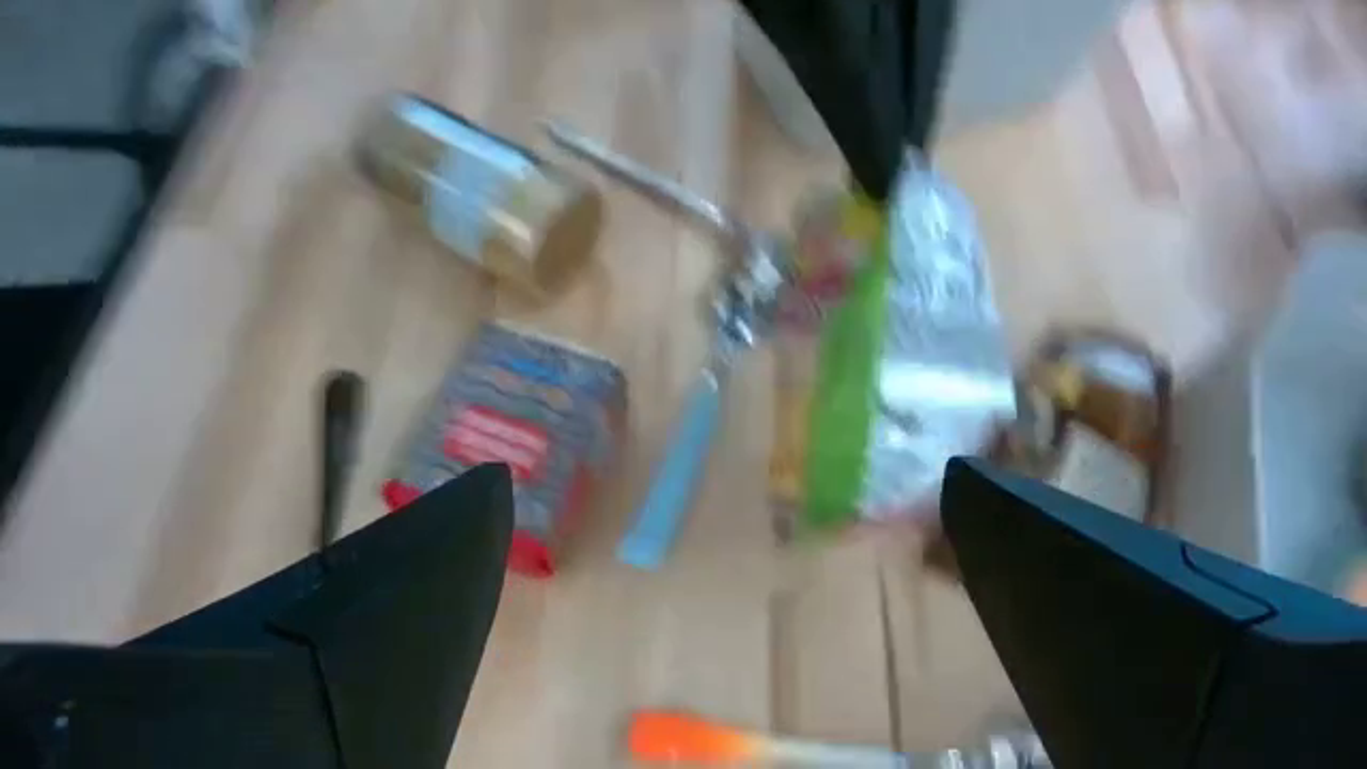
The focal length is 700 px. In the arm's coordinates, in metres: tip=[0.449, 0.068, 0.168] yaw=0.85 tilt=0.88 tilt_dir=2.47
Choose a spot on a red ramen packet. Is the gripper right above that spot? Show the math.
Red ramen packet: at (528, 409)
Spot straight below the gripper: (736, 656)
Gap right in the picture ≈ -0.076 m
Gap up in the picture ≈ 0.080 m
Picture right, in the arm's axes = (cos(yaw), sin(yaw)) = (cos(0.85), sin(0.85)) = (0.660, 0.751)
Picture up, in the arm's axes = (-sin(yaw), cos(yaw)) = (-0.751, 0.660)
Move = gap right * picture right + gap up * picture up = -0.076 * (0.660, 0.751) + 0.080 * (-0.751, 0.660) = (-0.110, -0.004) m
New position = tip + move = (0.449, 0.068) + (-0.110, -0.004) = (0.339, 0.064) m
Length of the move = sqrt((-0.110)^2 + (-0.004)^2) = 0.110 m
Lined up (within 0.02 m)? 0.110 >= 0.02, so no
